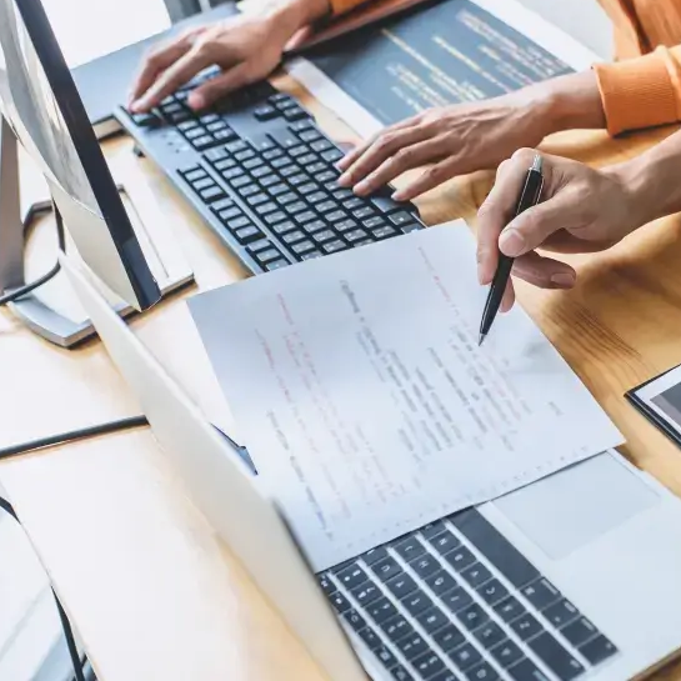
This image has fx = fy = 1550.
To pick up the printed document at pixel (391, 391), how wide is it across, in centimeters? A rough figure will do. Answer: The physical width of the printed document at pixel (391, 391) comes out to 22 centimeters.
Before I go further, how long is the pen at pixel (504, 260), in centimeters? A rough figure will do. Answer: The longest side of the pen at pixel (504, 260) is approximately 14 centimeters.
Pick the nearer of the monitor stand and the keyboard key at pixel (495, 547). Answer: For the monitor stand versus the keyboard key at pixel (495, 547), closer to the camera is the keyboard key.
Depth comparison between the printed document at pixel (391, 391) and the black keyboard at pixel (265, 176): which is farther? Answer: Out of the printed document at pixel (391, 391) and the black keyboard at pixel (265, 176), the one further from the camera is the black keyboard.
